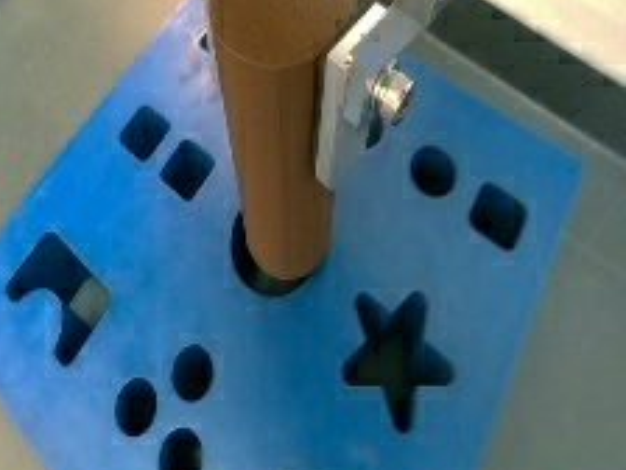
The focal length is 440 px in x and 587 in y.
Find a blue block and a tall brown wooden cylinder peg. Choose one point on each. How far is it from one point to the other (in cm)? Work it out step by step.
Blue block: at (406, 295), depth ≈ 19.6 cm
Tall brown wooden cylinder peg: at (278, 9), depth ≈ 11.5 cm
Offset across the image ≈ 9.3 cm
Depth offset = 19.6 - 11.5 = 8.1 cm
Straight-line distance = √(offset across the image² + depth offset²) = √(9.3² + 8.1²) = 12.3 cm
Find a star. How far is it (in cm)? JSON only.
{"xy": [392, 356], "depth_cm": 22.9}
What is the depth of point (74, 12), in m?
0.358
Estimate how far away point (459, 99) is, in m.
0.231
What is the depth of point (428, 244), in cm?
20.4
